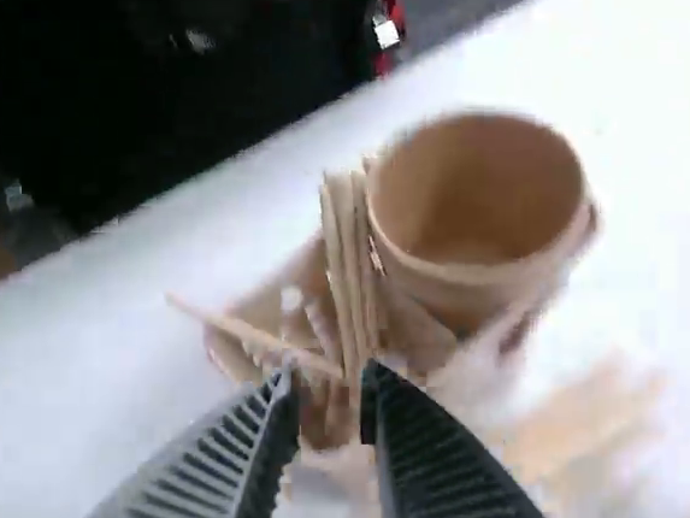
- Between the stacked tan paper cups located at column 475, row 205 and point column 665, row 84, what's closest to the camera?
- The stacked tan paper cups located at column 475, row 205.
